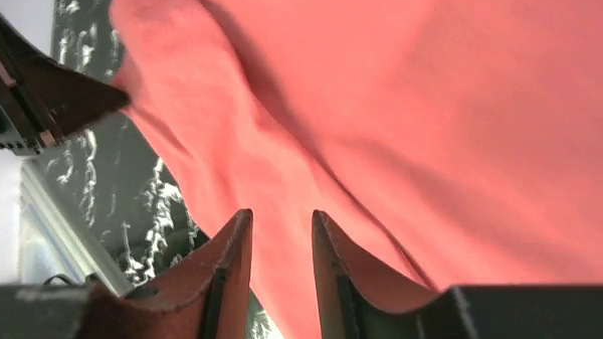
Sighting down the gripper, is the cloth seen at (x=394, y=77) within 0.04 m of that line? no
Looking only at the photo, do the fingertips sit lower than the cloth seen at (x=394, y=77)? Yes.
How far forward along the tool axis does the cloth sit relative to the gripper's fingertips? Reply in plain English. The fingertips would draw level with the cloth after a forward move of 0.086 m.
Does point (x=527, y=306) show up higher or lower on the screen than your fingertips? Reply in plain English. In the 2D image, point (x=527, y=306) appears lower than the fingertips.
